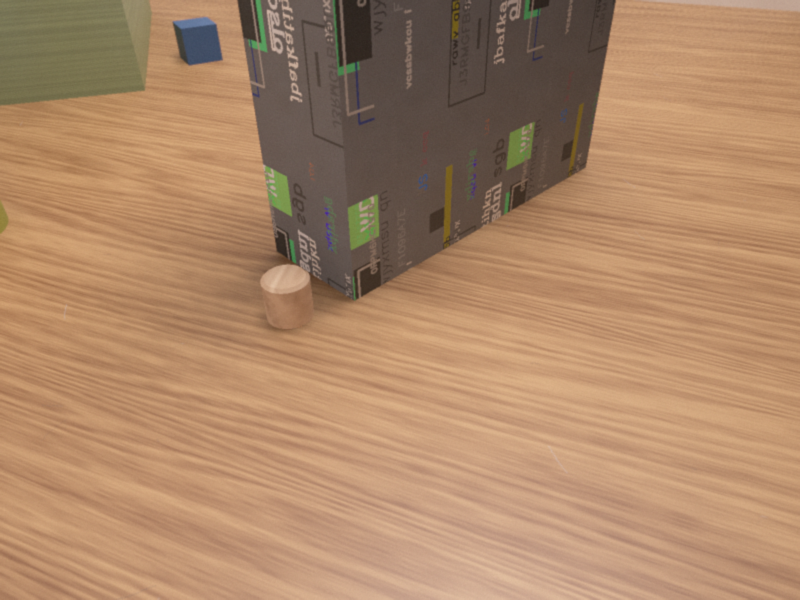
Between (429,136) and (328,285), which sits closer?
(429,136)

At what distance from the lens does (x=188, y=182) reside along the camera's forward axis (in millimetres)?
384

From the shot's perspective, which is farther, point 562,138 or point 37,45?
point 37,45

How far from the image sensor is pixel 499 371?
247 mm

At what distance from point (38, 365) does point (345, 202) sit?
0.14 metres

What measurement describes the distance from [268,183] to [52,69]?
32.1 cm

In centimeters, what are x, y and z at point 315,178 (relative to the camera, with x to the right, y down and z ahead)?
(-3.6, -5.1, 26.3)

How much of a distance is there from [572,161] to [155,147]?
27.9 cm

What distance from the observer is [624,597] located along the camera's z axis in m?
0.17

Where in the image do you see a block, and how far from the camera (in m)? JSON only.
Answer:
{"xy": [198, 40], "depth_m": 0.570}

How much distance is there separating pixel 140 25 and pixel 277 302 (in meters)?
0.46

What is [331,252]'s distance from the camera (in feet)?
0.92

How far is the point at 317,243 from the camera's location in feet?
0.94

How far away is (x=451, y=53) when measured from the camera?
0.852ft

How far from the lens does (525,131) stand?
325 millimetres

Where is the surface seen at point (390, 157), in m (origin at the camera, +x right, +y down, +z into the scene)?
(-0.004, -0.060, 0.260)

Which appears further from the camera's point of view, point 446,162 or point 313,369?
point 446,162

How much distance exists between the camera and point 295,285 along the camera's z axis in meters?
0.26
